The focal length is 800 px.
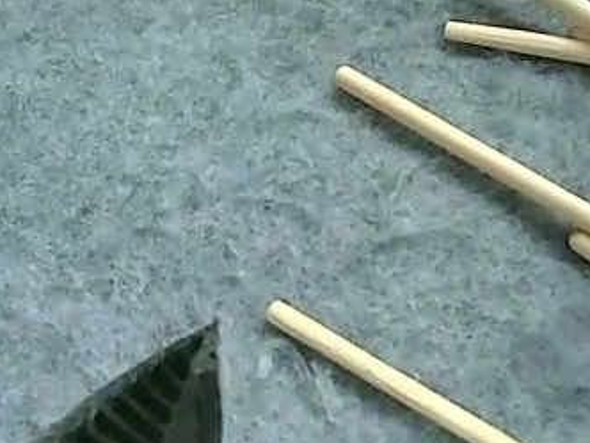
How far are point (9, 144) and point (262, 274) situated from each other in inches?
3.01

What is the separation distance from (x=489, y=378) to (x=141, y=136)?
0.342ft

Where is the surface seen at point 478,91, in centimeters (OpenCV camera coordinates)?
(4.6, -3.3, 20.6)

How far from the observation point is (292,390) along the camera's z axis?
0.183 meters

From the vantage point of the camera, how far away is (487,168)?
0.641 feet

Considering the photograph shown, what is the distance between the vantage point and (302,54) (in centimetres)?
21.2

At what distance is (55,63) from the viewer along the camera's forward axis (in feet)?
0.708

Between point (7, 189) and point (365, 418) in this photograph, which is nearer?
point (365, 418)

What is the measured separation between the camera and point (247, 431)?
181mm

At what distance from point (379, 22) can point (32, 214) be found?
0.104m

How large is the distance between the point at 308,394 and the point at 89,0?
4.88 inches

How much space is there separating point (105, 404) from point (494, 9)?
6.10 inches

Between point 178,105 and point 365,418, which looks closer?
point 365,418

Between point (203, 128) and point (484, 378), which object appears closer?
point (484, 378)

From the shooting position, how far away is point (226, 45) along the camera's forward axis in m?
0.214

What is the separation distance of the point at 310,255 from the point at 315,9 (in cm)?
6.9

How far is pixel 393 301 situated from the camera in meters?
0.189

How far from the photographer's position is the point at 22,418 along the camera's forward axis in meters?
0.184

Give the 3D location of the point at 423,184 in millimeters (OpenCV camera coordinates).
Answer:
(31, -9, 198)

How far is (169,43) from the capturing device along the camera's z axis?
21.6cm

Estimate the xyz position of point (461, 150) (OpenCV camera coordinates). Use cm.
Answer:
(4.0, -1.7, 19.7)
